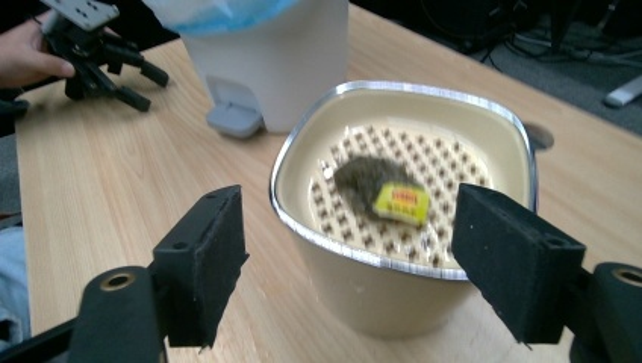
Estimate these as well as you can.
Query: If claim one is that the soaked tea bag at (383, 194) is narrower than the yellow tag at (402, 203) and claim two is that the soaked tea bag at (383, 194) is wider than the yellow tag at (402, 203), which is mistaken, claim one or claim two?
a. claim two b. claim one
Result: b
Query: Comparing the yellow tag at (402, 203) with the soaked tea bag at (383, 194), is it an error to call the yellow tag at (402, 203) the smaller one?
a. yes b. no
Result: b
